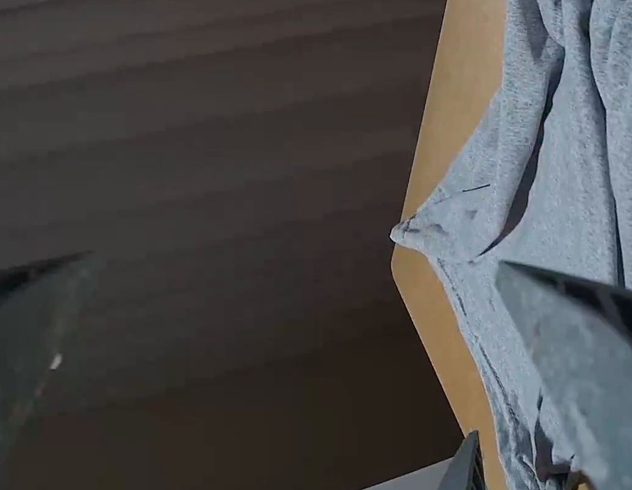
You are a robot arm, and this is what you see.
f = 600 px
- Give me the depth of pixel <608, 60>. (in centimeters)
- 22.2 cm.
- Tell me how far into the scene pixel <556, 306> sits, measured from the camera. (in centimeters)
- 9.4 cm.
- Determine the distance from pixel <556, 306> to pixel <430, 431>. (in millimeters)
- 2283 mm.
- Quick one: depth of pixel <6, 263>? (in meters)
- 1.354 m.
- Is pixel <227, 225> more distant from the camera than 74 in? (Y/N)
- N.
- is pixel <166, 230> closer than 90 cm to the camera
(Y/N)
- N.
